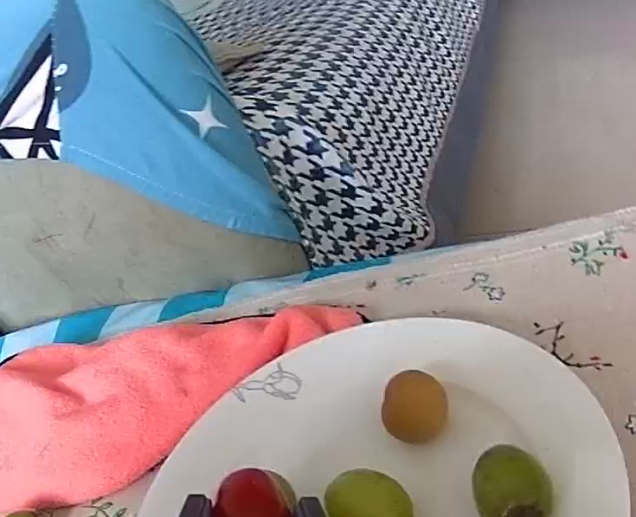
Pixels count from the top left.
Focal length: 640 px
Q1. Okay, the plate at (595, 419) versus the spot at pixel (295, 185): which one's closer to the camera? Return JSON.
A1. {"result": "plate at (595, 419)"}

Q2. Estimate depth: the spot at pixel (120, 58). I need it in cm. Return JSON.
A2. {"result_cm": 34.6}

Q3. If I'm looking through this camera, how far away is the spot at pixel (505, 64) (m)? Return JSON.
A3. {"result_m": 1.286}

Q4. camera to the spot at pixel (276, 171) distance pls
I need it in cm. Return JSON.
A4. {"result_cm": 44.9}

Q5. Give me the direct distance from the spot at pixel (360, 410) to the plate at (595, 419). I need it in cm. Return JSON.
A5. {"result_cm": 10.6}

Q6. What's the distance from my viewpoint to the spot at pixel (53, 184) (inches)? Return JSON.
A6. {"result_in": 16.5}

